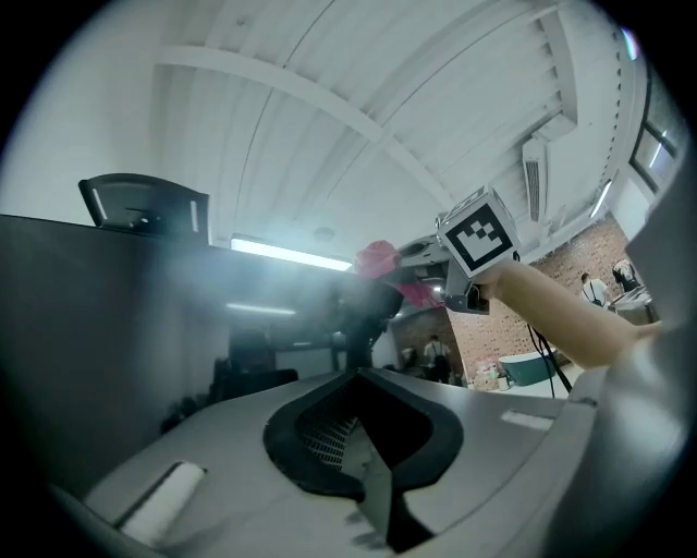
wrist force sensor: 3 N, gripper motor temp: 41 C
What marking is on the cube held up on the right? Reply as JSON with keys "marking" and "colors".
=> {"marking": "square fiducial tag", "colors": ["black", "white"]}
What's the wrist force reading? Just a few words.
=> 3 N
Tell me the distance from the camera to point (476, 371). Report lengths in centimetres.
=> 301 cm.
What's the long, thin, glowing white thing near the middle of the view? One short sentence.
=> It's a tube-style strip light.
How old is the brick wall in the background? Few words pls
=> Can't tell from the photo.
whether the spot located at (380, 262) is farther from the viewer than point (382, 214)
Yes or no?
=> No.
